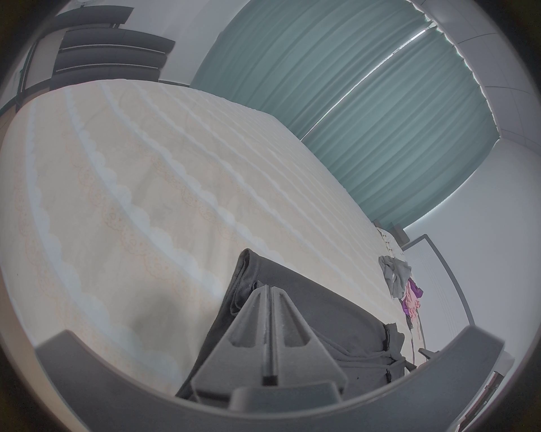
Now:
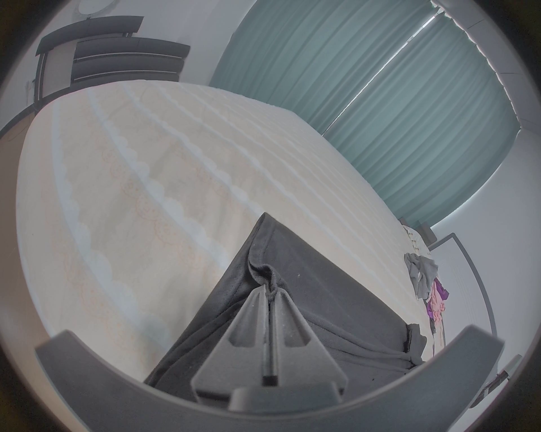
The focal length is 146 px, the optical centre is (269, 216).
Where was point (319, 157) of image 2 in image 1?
[300, 166]
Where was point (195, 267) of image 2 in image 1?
[191, 301]
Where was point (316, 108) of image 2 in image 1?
[296, 113]
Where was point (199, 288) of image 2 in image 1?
[197, 320]
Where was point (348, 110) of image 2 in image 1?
[328, 117]
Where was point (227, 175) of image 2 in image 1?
[212, 196]
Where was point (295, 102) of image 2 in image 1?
[276, 105]
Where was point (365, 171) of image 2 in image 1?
[342, 176]
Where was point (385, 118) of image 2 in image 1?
[363, 126]
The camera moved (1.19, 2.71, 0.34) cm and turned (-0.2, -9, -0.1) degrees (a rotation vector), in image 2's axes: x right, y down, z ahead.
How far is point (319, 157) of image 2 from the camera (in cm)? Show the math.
In image 1: (300, 166)
Lens distortion: small
Corrected for the turn = (300, 166) rotated by (0.2, 9, 0.1) degrees = (325, 163)
Disparity in x = 325 − 319 = 6 px, too small to triangulate
Depth by eye ≈ 50.6 cm
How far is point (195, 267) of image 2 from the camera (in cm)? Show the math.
In image 1: (191, 301)
Lens distortion: too large to triangulate
Depth by eye ≈ 10.5 cm
